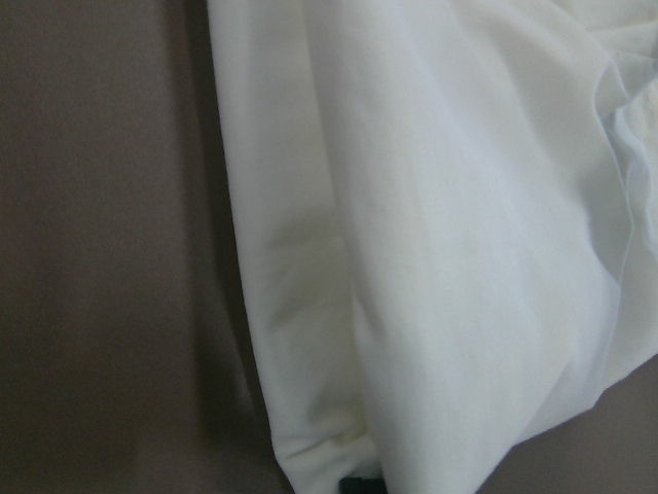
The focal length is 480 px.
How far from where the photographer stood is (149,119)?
193mm

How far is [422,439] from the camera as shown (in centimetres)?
18.7

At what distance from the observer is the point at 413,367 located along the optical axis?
188 mm
